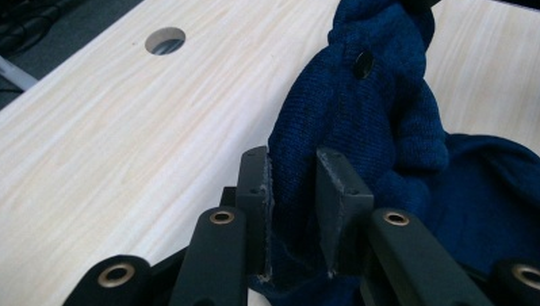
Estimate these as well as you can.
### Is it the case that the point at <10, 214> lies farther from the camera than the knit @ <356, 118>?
Yes

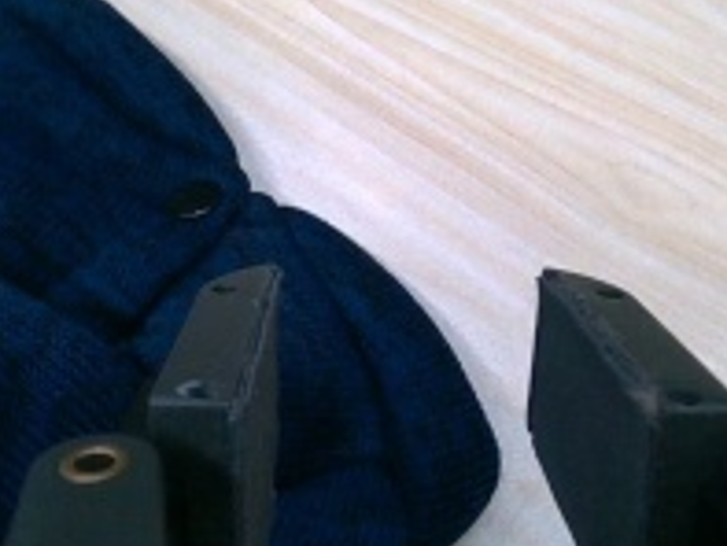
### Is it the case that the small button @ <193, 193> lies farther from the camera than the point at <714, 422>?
Yes

